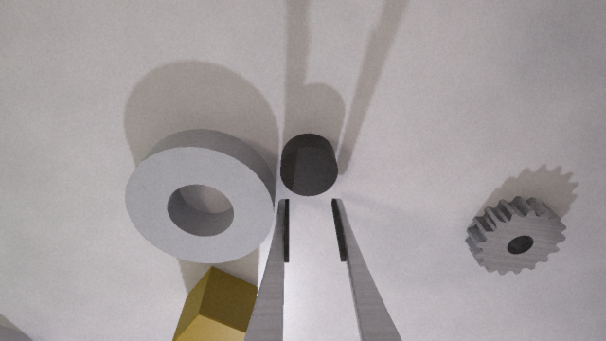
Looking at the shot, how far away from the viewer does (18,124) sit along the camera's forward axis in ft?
0.508

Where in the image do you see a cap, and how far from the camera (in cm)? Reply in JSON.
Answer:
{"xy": [308, 165], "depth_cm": 15.2}

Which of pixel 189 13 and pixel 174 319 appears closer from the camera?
pixel 189 13

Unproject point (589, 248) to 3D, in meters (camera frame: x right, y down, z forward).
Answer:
(0.179, 0.049, 0.205)

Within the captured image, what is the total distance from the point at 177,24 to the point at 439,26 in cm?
10.8

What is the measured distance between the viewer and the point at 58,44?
0.137m

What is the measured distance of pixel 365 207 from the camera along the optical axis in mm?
185

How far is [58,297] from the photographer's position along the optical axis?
0.218 m

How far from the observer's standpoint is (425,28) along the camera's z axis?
0.450ft

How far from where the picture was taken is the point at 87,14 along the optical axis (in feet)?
0.432

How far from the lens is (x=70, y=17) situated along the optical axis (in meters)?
0.132

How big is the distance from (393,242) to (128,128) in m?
0.158

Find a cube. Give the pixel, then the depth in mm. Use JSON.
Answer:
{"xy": [217, 309], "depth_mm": 185}

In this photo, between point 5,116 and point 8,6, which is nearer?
point 8,6

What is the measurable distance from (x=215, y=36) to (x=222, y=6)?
0.040 ft

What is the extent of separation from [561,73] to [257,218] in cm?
15.5

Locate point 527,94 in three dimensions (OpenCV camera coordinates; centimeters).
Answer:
(10.4, -3.5, 15.3)

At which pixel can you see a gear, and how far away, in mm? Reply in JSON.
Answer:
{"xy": [509, 226], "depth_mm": 177}

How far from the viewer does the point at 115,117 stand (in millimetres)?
154
